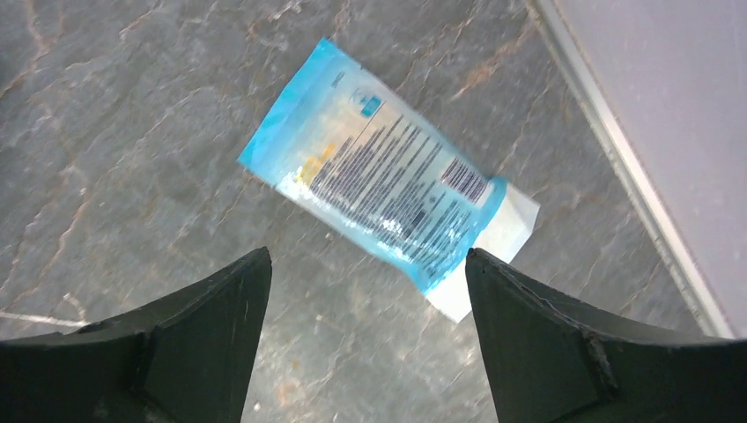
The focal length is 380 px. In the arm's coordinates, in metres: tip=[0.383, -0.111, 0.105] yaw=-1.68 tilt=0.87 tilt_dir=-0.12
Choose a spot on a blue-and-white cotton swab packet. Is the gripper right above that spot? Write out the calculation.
Blue-and-white cotton swab packet: at (346, 150)
Going straight down, the gripper lands at: (368, 237)
Gap right in the picture ≈ -0.014 m
Gap up in the picture ≈ 0.054 m
Picture right, in the arm's axes = (cos(yaw), sin(yaw)) = (cos(-1.68), sin(-1.68)) = (-0.109, -0.994)
Picture up, in the arm's axes = (-sin(yaw), cos(yaw)) = (0.994, -0.109)
Move = gap right * picture right + gap up * picture up = -0.014 * (-0.109, -0.994) + 0.054 * (0.994, -0.109) = (0.055, 0.008) m
Target = tip + move = (0.383, -0.111) + (0.055, 0.008) = (0.438, -0.103) m
Distance to move = sqrt(0.055^2 + 0.008^2) = 0.056 m
Lined up (within 0.02 m)? 0.056 >= 0.02, so no
